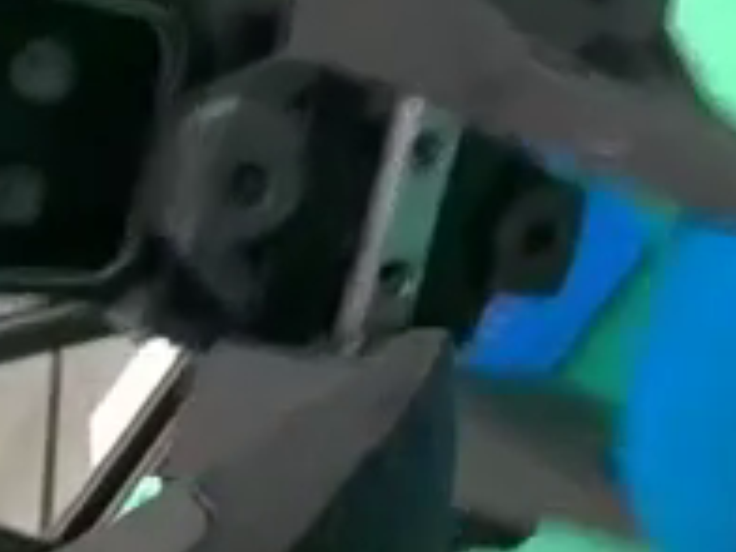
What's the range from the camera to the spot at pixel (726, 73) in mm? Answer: Approximately 440 mm
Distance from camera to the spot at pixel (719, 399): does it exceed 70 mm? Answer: Yes
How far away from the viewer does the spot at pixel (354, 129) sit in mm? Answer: Approximately 188 mm
